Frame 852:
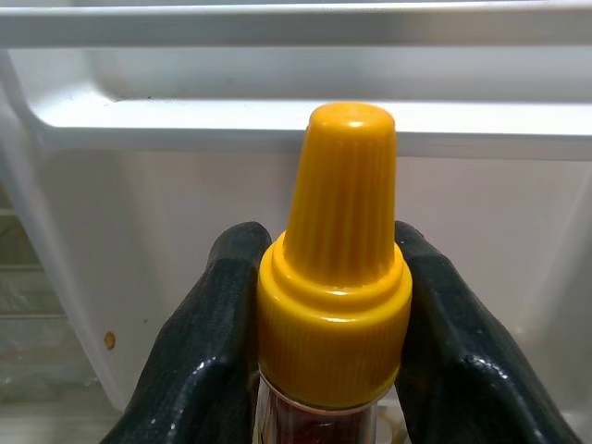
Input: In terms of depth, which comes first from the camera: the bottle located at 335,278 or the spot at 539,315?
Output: bottle located at 335,278
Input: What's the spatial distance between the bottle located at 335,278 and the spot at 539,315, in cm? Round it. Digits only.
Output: 28
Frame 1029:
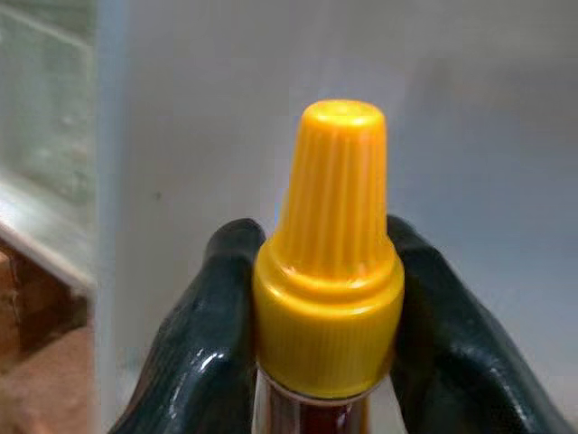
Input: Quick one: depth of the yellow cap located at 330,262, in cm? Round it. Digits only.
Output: 6
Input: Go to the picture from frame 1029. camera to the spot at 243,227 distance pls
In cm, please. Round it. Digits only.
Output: 8
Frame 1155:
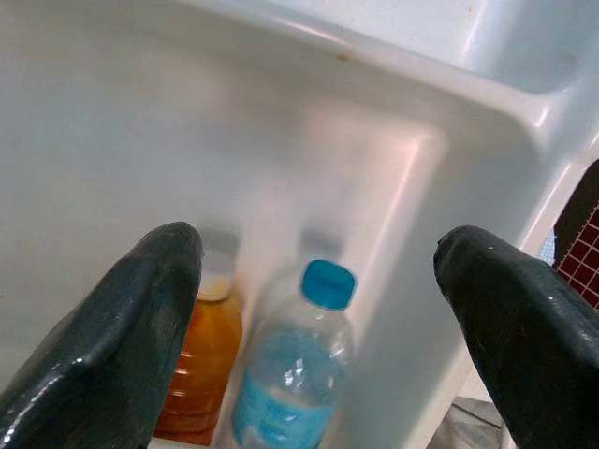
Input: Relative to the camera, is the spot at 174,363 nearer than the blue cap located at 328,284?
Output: yes
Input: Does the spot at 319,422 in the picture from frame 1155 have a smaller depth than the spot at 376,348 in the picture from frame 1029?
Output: no
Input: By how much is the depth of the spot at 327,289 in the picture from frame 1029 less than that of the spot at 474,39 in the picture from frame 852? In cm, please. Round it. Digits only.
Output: 8
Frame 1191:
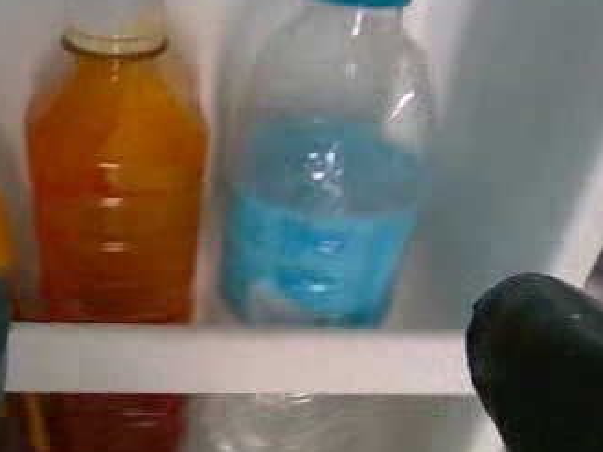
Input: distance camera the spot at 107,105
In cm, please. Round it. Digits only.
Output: 23
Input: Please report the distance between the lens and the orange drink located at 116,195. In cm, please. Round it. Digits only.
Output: 25
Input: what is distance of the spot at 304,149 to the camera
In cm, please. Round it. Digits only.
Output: 24
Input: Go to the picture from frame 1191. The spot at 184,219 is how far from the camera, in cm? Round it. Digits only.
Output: 27
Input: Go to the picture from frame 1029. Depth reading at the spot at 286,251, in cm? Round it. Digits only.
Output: 6
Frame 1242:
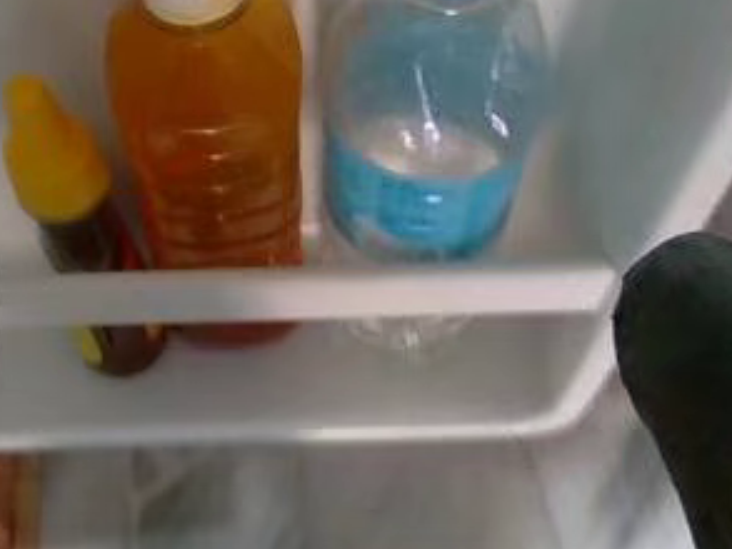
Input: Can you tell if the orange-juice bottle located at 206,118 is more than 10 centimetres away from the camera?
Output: yes
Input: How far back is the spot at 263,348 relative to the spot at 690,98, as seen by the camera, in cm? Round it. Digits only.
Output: 13
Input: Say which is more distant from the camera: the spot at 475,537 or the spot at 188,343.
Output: spot at 475,537
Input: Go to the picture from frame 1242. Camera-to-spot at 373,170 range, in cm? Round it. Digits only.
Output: 28
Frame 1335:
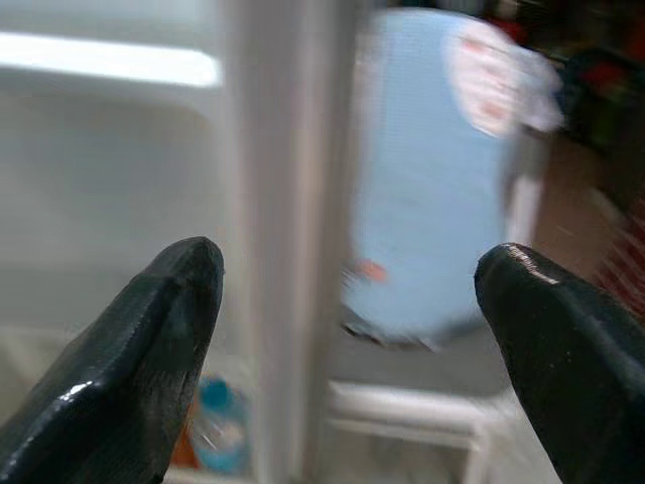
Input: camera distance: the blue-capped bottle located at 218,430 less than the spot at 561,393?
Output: no
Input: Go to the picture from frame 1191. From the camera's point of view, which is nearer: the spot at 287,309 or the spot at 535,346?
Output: spot at 535,346
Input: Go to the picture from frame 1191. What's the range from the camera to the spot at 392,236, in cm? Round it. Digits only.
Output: 25
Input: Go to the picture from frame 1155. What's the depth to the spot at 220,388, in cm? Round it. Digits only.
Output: 23
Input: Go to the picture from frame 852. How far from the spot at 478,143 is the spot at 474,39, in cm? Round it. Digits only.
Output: 4
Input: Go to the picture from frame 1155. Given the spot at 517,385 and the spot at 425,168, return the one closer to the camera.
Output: spot at 517,385
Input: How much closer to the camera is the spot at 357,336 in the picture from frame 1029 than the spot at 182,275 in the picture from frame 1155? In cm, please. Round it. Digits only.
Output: 2
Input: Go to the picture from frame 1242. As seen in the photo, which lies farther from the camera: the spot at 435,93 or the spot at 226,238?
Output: spot at 226,238
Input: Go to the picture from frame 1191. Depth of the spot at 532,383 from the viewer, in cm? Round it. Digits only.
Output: 9
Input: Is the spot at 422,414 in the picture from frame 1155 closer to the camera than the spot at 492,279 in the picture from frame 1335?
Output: no
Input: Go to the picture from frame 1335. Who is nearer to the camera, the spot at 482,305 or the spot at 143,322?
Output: spot at 143,322
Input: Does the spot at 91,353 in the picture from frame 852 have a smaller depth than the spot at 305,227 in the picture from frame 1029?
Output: no
